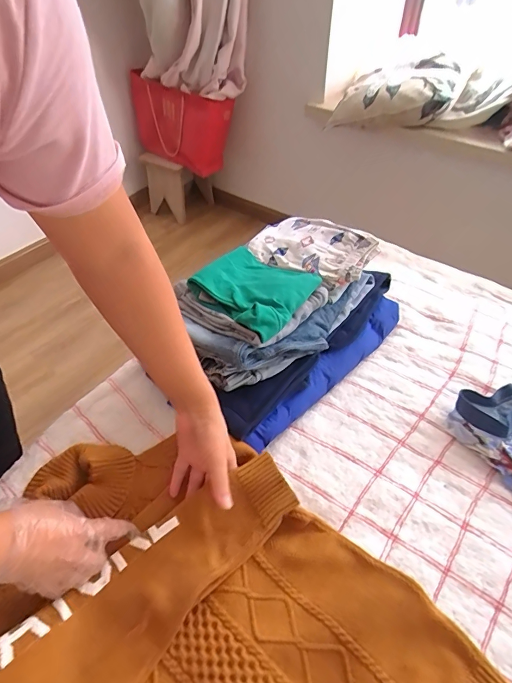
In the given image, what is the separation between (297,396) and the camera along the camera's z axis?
1.947 feet

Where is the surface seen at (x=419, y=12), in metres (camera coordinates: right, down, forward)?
(0.602, -1.206, 1.514)

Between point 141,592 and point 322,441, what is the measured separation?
290 mm

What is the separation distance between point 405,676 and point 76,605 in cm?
34.1

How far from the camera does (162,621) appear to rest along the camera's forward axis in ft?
1.393

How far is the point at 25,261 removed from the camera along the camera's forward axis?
145.4 cm

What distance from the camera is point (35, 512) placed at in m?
0.404

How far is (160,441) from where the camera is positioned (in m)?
0.598

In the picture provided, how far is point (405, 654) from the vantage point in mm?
413

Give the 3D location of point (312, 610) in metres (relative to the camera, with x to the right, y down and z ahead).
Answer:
(0.060, 0.288, 0.442)

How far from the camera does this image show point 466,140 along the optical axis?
128.0 cm

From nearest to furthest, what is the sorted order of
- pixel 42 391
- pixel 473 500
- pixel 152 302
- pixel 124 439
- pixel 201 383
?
pixel 152 302, pixel 201 383, pixel 473 500, pixel 124 439, pixel 42 391

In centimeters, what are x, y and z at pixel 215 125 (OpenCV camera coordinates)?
(-14.9, -79.7, 152.0)

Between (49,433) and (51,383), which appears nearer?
(49,433)

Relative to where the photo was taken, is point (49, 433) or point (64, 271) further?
point (64, 271)

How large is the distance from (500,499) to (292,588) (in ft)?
0.984

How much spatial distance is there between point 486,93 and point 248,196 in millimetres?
1016

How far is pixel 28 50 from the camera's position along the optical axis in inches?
8.14

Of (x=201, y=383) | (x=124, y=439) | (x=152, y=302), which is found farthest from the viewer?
(x=124, y=439)

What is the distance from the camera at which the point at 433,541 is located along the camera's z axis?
0.504 m

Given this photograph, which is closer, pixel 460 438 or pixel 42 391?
pixel 460 438

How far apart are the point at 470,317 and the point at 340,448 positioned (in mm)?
395

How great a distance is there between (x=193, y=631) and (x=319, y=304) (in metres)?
0.434
